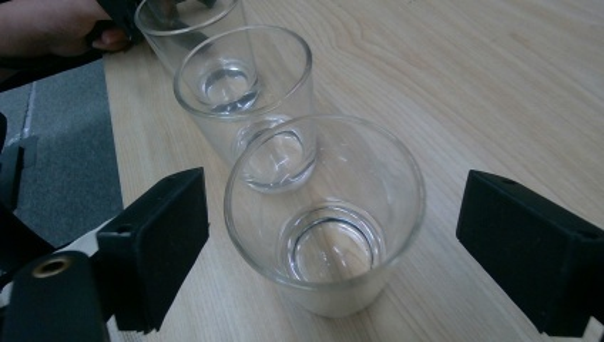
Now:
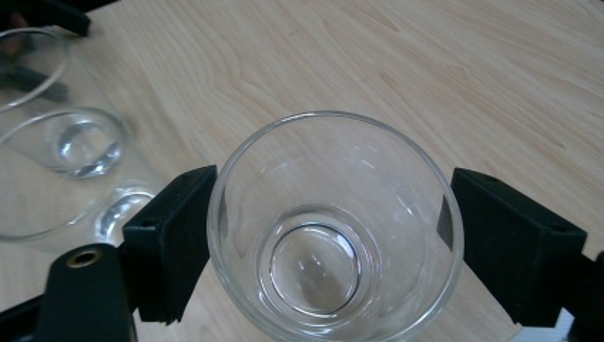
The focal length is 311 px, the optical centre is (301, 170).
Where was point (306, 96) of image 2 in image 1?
[432, 54]
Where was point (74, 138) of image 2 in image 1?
[217, 82]
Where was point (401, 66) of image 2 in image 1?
[533, 27]
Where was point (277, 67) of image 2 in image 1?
[398, 30]
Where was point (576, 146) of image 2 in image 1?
out of view
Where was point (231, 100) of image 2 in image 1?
[355, 57]
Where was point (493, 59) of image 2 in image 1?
out of view
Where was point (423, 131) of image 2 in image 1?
[569, 86]
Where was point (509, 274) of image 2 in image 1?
on the gripper
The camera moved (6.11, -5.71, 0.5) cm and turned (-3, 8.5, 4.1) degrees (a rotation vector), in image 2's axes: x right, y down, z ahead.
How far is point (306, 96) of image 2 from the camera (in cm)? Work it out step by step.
Match in image 1: (432, 54)
Lens distortion: small
Without the rotation = (432, 54) rotated by (3, -8.5, -4.1) degrees = (374, 34)
Shift in x = 374 - 306 = 68 px
Pixels from centre = 374 - 301 = 73 px
Depth = (focal length · move right - pixels from centre · move ahead) / shift = (311 · 6.11 - 73 · 0.5) / 68 = (1900.21 - 36.5) / 68 = 1863.71 / 68 = 27.4 cm
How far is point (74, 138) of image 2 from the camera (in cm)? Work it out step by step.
Match in image 1: (217, 82)
Lens distortion: small
Without the rotation = (217, 82) rotated by (3, -8.5, -4.1) degrees = (156, 67)
Shift in x = 156 - 74 = 82 px
Pixels from centre = 156 - 301 = -145 px
Depth = (focal length · move right - pixels from centre · move ahead) / shift = (311 · 6.11 - (-145) · 0.5) / 82 = (1900.21 - (-72.5)) / 82 = 1972.71 / 82 = 24.1 cm
